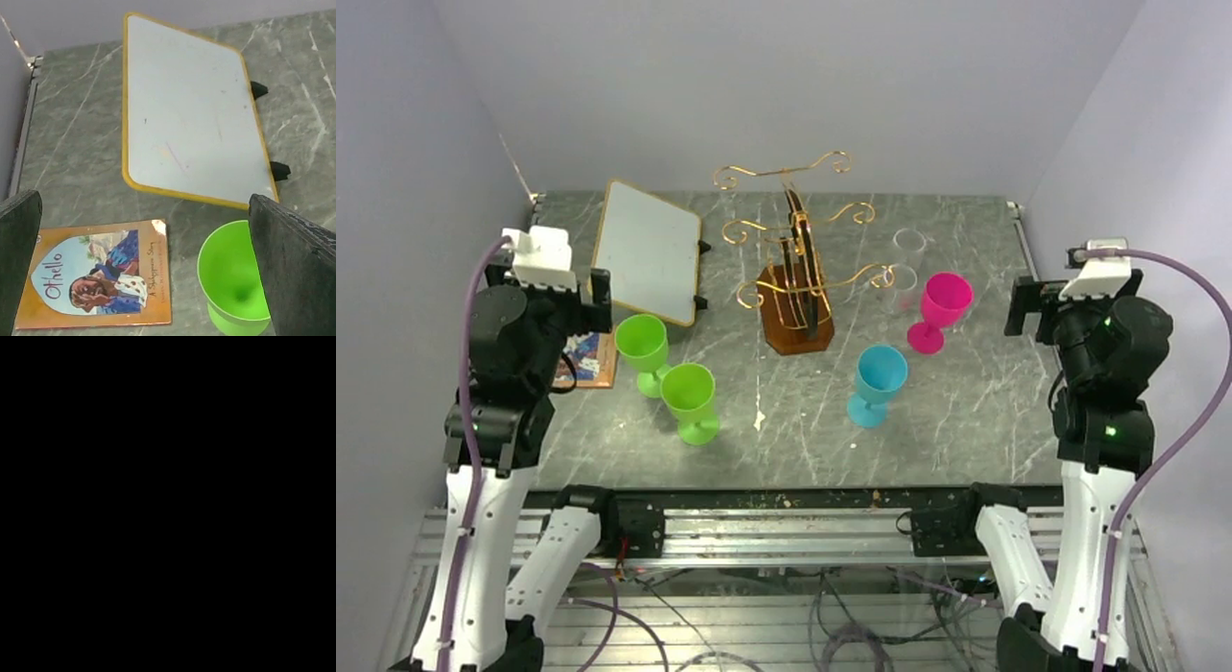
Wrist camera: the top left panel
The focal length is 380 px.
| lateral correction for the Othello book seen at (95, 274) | Left |
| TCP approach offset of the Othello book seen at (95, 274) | 11.2 centimetres |
